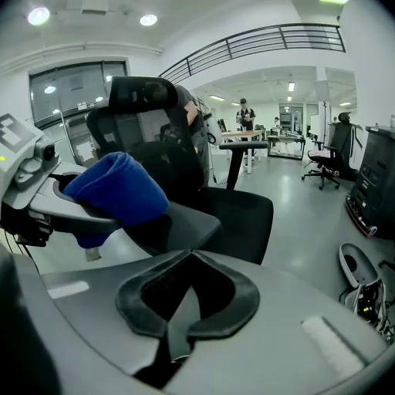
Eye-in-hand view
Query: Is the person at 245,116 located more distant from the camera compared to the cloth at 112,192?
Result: Yes
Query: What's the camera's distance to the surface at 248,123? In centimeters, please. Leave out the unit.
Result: 252.0
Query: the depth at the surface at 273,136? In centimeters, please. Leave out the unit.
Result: 272.8
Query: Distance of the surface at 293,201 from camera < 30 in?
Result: No
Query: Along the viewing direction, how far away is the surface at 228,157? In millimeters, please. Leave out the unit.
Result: 3378
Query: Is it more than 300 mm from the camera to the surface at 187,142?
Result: Yes
